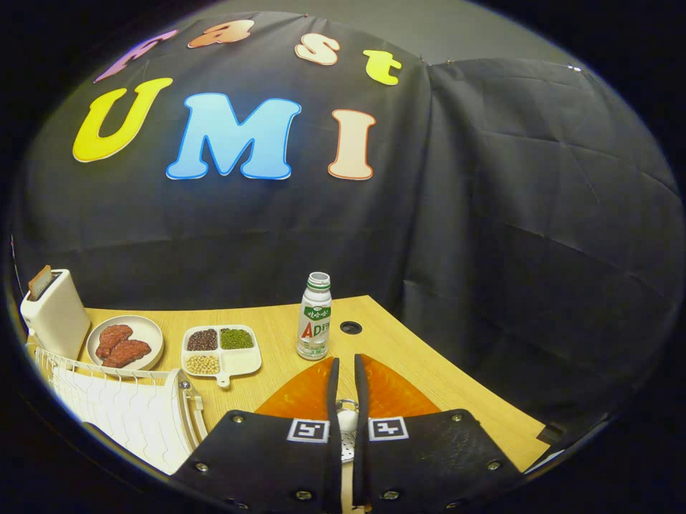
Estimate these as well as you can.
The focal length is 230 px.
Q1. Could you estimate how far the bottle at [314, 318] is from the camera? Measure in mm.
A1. The bottle at [314, 318] sits 371 mm from the camera.

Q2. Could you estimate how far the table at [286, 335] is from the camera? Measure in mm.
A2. The table at [286, 335] sits 491 mm from the camera.

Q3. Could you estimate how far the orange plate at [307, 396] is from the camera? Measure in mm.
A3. The orange plate at [307, 396] sits 87 mm from the camera.

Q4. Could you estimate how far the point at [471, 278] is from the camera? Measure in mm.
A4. The point at [471, 278] sits 731 mm from the camera.

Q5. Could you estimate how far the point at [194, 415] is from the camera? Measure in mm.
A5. The point at [194, 415] sits 209 mm from the camera.

